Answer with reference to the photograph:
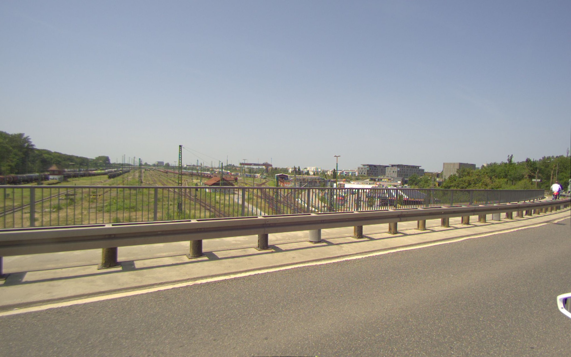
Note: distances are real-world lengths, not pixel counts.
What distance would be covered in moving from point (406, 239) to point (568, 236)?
550 centimetres

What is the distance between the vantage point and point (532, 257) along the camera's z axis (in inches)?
241

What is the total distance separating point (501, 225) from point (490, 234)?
2243mm

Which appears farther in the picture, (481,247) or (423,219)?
(423,219)

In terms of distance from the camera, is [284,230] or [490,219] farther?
[490,219]

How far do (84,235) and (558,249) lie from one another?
47984mm

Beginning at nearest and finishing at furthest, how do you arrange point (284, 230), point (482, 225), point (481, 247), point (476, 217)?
point (284, 230), point (481, 247), point (482, 225), point (476, 217)

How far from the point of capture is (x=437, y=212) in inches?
341

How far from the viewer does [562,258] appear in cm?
602

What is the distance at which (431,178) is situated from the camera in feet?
123

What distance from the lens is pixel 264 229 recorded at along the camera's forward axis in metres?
5.62

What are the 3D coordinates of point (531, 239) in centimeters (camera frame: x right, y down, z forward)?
(678, 157, 812)

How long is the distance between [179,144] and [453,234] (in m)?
57.2

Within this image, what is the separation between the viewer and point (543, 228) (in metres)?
10.3

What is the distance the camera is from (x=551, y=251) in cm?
654

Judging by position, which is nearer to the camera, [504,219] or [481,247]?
[481,247]

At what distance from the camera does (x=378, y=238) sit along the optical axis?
7195 mm

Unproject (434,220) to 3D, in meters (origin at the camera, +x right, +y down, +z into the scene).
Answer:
(5.10, 1.34, 10.14)

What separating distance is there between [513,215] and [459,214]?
5105mm

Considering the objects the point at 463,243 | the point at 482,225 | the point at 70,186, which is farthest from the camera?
the point at 482,225

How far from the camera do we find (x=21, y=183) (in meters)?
6.04

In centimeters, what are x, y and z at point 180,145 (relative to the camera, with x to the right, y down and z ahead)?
(-2133, -685, 5860)

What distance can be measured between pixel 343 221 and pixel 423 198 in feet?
29.0
